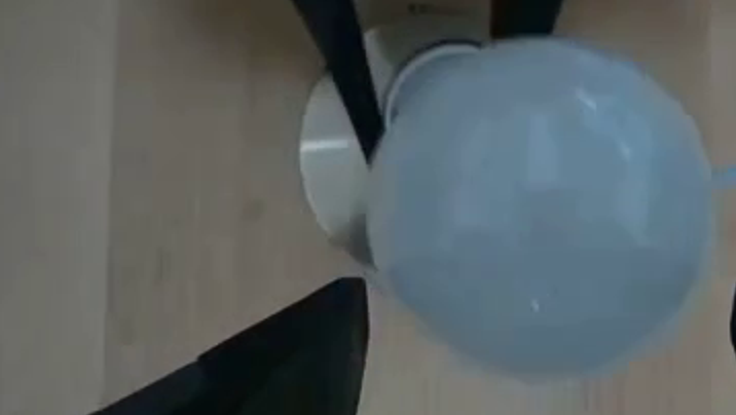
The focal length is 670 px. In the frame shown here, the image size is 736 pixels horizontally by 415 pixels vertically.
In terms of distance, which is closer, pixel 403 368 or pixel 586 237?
pixel 586 237

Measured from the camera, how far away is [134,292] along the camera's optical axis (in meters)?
0.245

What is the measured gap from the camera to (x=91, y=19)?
0.252 meters

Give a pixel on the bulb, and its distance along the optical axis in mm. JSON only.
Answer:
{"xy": [541, 210], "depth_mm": 102}

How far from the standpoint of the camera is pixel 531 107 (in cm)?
10.5

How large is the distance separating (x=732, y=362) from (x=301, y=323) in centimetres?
20.7

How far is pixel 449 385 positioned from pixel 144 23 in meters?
0.167

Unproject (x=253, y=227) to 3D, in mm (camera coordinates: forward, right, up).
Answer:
(245, -38, -7)

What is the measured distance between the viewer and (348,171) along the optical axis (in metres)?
0.238

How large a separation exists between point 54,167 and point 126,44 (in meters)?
0.049

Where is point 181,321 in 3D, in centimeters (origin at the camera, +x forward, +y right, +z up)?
(24.4, -6.2, -3.9)

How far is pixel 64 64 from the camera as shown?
0.826ft

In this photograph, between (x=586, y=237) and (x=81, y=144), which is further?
(x=81, y=144)

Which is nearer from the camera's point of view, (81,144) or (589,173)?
(589,173)

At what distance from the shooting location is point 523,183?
10.3cm

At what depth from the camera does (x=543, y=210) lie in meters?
0.102

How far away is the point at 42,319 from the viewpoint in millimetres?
246

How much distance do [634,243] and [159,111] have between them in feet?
0.625
